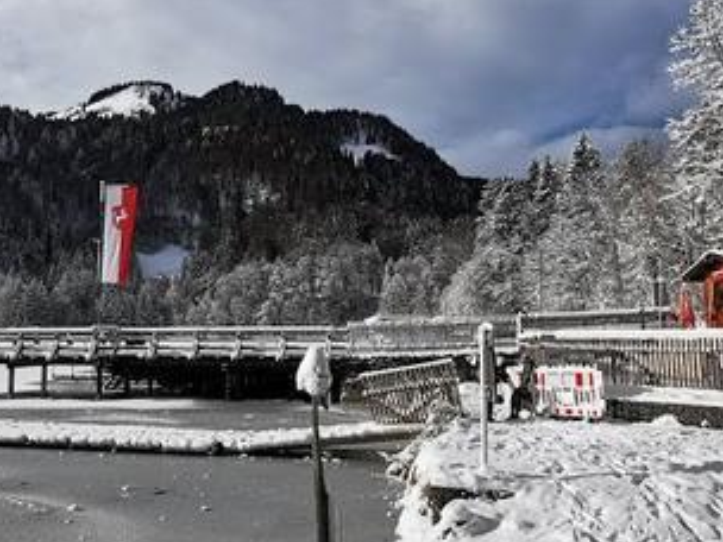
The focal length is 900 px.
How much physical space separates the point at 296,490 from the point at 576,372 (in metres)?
5.56

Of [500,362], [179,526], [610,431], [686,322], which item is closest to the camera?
[179,526]

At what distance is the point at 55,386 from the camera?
143 feet

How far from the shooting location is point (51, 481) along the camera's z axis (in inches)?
618

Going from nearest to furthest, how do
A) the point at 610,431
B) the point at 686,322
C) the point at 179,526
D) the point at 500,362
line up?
the point at 179,526 → the point at 610,431 → the point at 500,362 → the point at 686,322

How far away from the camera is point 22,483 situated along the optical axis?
15.4 m

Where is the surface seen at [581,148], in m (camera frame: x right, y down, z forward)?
(14.58, -8.33, 64.18)

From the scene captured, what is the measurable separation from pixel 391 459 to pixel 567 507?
810cm

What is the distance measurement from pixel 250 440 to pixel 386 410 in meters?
4.49

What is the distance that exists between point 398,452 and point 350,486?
10.4 feet

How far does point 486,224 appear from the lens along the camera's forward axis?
68439mm

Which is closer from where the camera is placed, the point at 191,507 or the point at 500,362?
the point at 191,507

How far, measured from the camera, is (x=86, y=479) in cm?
1603

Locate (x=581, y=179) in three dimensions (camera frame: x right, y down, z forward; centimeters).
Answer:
(1409, -603, 6208)

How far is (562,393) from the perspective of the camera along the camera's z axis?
56.2ft

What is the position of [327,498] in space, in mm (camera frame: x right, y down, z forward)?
(-195, 1183, 4744)

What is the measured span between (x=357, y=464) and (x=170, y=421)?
10.6 meters

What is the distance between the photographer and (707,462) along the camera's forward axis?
12.2 m

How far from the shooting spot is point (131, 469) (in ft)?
56.7

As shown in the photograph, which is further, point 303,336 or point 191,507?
point 303,336

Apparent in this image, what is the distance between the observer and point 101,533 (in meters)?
11.5

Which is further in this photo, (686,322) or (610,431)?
(686,322)

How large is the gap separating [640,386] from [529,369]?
217 cm
